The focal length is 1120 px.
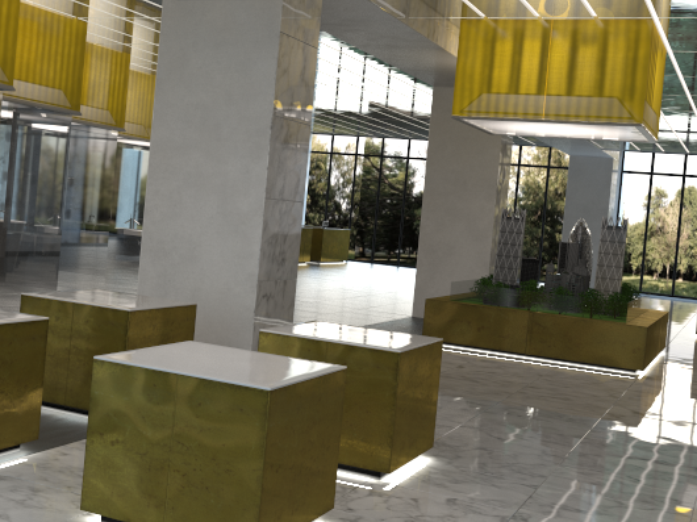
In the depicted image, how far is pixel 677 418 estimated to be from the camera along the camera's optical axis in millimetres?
16115

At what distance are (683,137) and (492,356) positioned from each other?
24.0m

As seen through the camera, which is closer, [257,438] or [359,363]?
[257,438]

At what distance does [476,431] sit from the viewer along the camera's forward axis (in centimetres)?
1316

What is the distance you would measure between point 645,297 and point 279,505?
17.8 metres

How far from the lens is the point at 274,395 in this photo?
7162 millimetres

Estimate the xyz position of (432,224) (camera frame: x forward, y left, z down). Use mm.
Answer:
(27145, -1813, -866)

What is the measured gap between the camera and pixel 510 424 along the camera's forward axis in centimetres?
1399

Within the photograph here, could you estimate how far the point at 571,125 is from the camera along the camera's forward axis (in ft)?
69.0

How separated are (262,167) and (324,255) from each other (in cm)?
3546

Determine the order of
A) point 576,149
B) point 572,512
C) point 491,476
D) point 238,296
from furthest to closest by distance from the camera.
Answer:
point 576,149, point 238,296, point 491,476, point 572,512

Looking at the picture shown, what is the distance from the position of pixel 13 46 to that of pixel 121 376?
12650 millimetres

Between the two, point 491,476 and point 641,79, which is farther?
point 641,79

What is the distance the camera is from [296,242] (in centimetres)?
1478

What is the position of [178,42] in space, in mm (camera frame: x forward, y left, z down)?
(13916, 2095, -2736)

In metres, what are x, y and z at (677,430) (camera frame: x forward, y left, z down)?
(15.11, -3.84, 2.04)

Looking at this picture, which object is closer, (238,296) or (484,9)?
(238,296)

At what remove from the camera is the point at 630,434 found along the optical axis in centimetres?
1434

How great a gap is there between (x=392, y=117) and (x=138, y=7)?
72.3 feet

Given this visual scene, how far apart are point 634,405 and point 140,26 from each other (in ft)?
42.3

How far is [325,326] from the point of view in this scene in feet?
36.9

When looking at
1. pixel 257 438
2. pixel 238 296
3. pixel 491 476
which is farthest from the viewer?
pixel 238 296

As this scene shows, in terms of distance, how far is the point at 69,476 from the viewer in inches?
343
